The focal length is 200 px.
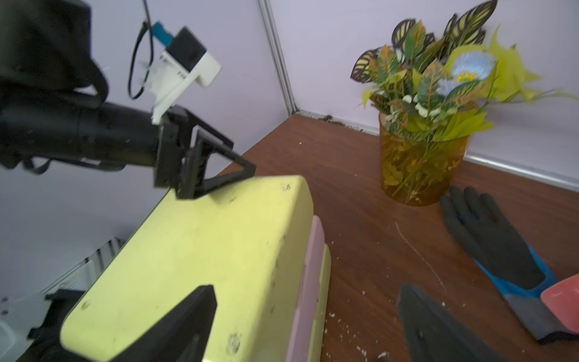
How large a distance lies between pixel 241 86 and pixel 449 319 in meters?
0.763

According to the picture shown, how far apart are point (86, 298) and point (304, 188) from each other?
0.250 metres

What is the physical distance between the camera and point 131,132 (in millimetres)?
205

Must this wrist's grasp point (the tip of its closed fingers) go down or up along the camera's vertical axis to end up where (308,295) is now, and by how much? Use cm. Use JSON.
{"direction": "down", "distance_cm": 8.1}

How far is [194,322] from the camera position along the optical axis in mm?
83

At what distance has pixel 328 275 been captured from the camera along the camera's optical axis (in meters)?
0.373

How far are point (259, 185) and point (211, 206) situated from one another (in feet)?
0.204

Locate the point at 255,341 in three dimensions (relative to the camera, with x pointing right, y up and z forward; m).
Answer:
(-0.031, -0.110, 0.150)

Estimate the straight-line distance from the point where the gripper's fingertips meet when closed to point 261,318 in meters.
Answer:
0.085

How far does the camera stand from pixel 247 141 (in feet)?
2.595

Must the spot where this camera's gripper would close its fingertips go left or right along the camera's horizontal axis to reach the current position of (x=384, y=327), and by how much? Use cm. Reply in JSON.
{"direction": "right", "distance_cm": 13.4}

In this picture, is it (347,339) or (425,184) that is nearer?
(347,339)

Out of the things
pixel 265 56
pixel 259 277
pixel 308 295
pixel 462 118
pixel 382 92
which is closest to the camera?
pixel 259 277

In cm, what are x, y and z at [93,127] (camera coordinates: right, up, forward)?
(-19.2, 4.8, 19.0)

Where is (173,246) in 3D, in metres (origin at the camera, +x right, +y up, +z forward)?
(-0.136, -0.066, 0.221)

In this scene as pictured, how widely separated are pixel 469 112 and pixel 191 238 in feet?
1.370

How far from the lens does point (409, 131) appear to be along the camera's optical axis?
348 mm

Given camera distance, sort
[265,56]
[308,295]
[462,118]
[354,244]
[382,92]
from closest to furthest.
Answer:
[308,295] → [462,118] → [382,92] → [354,244] → [265,56]

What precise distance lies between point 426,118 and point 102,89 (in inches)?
16.10

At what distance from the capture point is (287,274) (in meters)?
0.202

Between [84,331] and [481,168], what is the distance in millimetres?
694

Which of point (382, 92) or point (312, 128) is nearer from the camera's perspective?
point (382, 92)

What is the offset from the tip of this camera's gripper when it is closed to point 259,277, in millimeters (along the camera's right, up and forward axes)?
(-33, -26, 79)

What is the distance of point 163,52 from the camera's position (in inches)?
7.63

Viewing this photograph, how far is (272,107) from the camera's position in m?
0.821

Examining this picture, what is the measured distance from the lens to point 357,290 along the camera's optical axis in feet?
1.185

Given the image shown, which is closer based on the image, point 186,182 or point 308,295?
point 186,182
